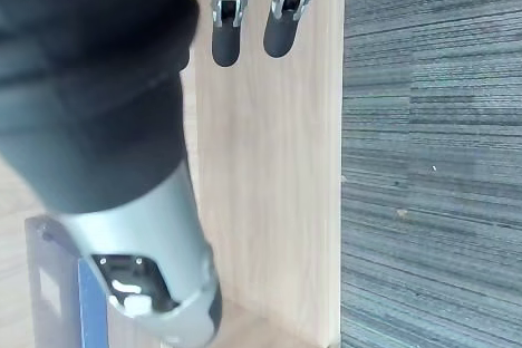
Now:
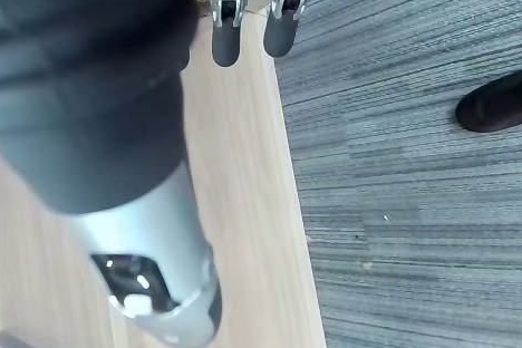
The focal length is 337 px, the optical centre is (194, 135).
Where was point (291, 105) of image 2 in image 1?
[355, 37]
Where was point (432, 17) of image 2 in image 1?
out of view
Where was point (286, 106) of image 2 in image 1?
[348, 37]
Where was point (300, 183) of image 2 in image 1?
[347, 122]
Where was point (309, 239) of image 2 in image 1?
[344, 179]
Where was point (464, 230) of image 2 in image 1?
[519, 190]
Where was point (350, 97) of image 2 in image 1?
[426, 34]
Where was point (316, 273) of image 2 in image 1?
[344, 213]
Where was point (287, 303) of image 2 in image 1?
[310, 235]
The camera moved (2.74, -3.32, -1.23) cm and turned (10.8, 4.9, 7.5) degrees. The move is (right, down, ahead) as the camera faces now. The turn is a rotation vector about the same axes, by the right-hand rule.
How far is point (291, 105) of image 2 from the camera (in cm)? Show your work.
Same point in image 1: (355, 37)
Lens distortion: small
Without the rotation = (355, 37) rotated by (-10.8, -4.9, -7.5) degrees = (306, 88)
Disparity in y = 88 - 105 = -17 px
Pixels from centre = 88 - 135 = -47 px
Depth = (focal length × move down - pixels from centre × move ahead) / disparity = (337 × (-3.32) - (-47) × (-1.23)) / (-17) = (-1118.84 - 57.81) / (-17) = -1176.65 / (-17) = 69.2 cm
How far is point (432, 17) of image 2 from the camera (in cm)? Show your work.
Same point in image 1: out of view, so can't triangulate
Estimated depth ≈ 53.8 cm
